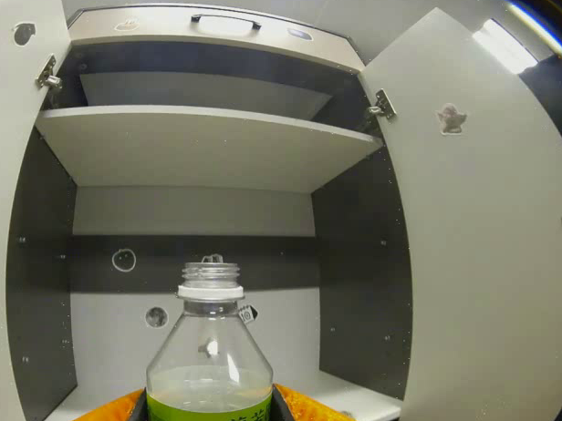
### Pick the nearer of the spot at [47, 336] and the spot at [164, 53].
The spot at [47, 336]

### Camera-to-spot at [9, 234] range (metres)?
0.181 metres

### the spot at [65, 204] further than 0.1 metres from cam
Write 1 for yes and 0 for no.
1

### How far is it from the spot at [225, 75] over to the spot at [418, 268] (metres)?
0.426 metres

